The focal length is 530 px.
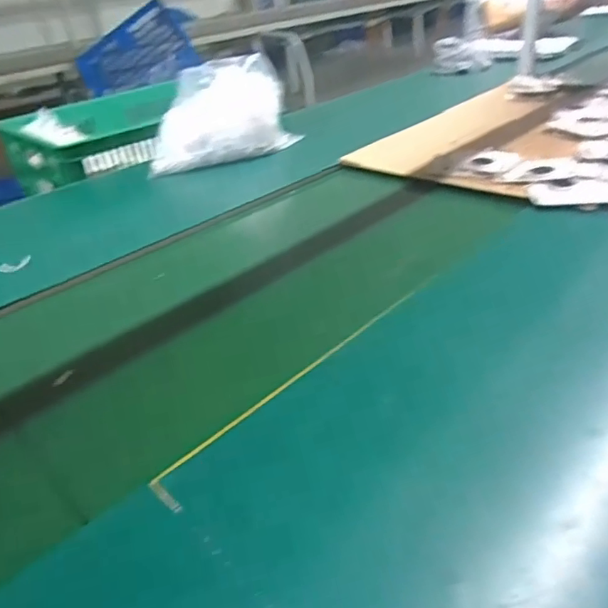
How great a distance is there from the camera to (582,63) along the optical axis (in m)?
1.643

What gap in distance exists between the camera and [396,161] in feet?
3.381

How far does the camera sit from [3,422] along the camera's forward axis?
55.6cm

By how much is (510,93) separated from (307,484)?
1151 millimetres

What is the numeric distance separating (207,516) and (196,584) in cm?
6.3

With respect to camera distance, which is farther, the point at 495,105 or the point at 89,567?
the point at 495,105

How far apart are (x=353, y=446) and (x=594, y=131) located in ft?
2.672

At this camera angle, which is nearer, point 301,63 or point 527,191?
point 527,191

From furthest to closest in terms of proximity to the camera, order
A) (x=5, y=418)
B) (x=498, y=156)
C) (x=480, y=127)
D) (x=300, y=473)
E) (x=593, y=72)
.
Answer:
(x=593, y=72), (x=480, y=127), (x=498, y=156), (x=300, y=473), (x=5, y=418)

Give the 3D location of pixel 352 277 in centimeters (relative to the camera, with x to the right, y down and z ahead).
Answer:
(6.3, -3.5, 69.7)

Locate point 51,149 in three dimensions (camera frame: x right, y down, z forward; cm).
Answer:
(-53.1, -32.4, 111.2)

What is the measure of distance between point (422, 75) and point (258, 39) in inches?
44.96

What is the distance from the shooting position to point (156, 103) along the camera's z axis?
153.7 centimetres

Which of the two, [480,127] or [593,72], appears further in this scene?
[593,72]

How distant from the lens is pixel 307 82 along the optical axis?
8.435 ft

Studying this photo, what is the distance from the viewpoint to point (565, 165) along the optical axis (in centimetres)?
88.0

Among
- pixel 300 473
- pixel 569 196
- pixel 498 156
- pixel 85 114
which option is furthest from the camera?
pixel 85 114

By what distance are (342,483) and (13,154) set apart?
114.6 cm

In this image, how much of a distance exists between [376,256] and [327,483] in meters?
0.293

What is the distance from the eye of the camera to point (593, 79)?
1.646 meters

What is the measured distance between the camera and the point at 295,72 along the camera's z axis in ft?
8.436

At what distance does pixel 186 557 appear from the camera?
20.55 inches

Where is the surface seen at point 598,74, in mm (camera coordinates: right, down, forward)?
(919, -717, 1650)
